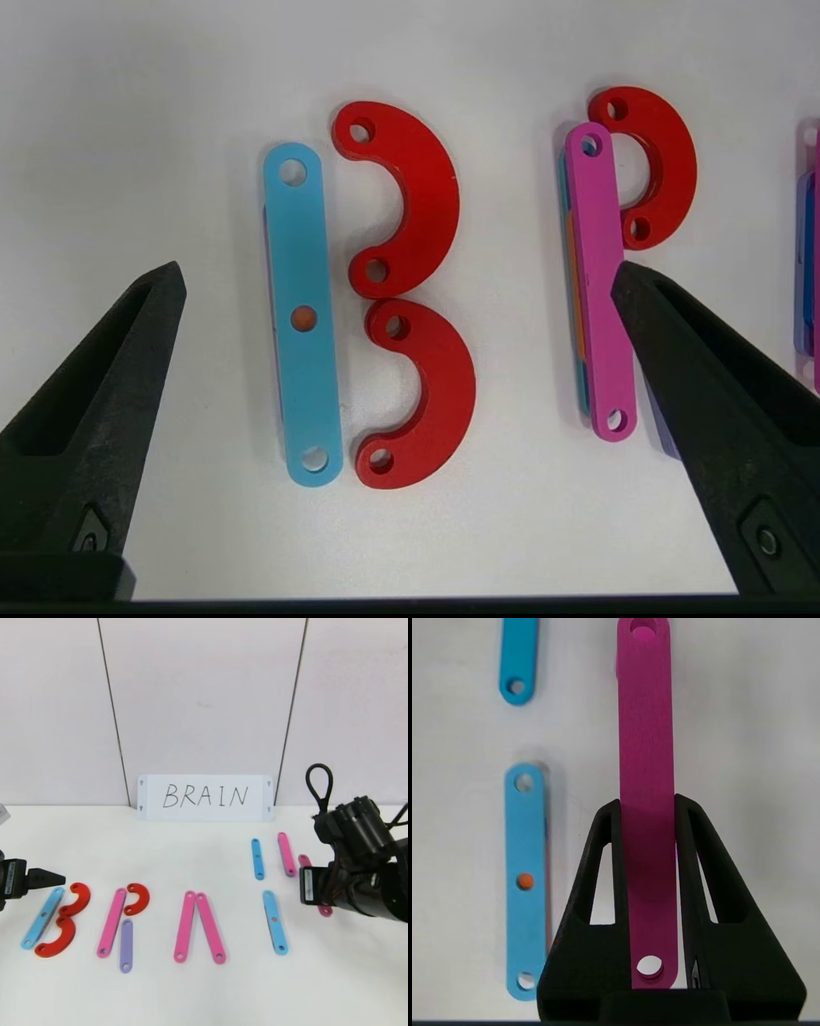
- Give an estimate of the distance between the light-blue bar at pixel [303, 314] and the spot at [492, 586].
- 13.9 centimetres
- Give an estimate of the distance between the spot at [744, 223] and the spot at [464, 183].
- 14.3 centimetres
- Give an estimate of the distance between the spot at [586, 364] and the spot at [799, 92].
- 17.5 centimetres
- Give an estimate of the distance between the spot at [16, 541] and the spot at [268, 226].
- 13.7 centimetres
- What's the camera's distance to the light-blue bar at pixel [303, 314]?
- 19.2 centimetres
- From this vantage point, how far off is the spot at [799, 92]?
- 27.7 centimetres
